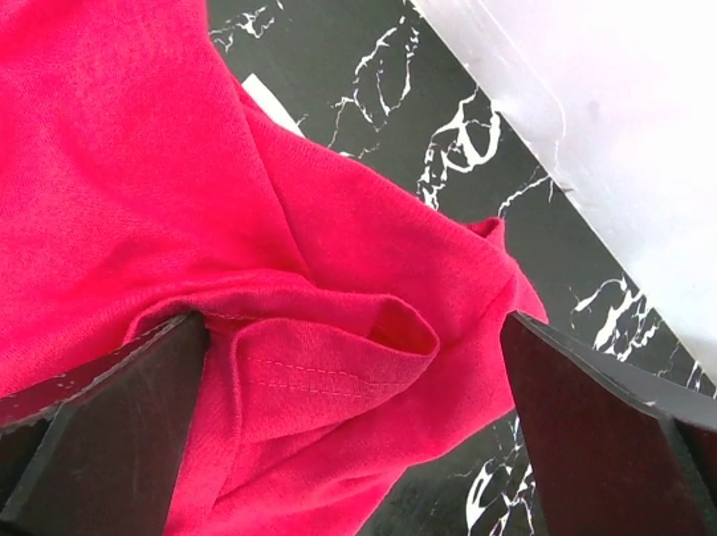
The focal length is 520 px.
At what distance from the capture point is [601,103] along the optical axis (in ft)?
0.62

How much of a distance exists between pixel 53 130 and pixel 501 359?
140 millimetres

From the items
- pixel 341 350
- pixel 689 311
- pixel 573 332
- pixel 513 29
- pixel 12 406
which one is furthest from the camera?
pixel 689 311

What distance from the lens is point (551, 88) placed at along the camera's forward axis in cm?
19.7

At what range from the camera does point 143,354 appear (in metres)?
0.11

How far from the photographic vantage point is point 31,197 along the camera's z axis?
0.406ft

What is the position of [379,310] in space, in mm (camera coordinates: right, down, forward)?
(6, 12, 153)

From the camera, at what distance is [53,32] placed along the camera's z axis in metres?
0.12

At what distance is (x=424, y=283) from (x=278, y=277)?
4.3 centimetres

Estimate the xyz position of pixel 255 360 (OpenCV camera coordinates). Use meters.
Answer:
(-0.028, 0.025, 0.143)

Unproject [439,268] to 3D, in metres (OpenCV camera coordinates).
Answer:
(0.024, 0.000, 0.153)

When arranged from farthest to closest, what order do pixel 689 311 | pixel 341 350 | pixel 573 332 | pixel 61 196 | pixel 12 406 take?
pixel 689 311 → pixel 573 332 → pixel 341 350 → pixel 61 196 → pixel 12 406

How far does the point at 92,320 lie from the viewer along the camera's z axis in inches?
5.03

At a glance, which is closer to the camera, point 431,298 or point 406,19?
point 431,298

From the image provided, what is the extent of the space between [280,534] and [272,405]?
0.144ft

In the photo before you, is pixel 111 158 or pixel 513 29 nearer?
pixel 111 158

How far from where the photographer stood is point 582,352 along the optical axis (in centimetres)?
10.7

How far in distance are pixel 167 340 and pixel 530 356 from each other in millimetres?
86

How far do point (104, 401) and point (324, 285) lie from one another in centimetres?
7.3

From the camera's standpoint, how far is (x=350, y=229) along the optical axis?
15.0 cm

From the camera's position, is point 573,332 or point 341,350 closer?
point 341,350

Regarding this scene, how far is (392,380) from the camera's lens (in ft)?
0.50
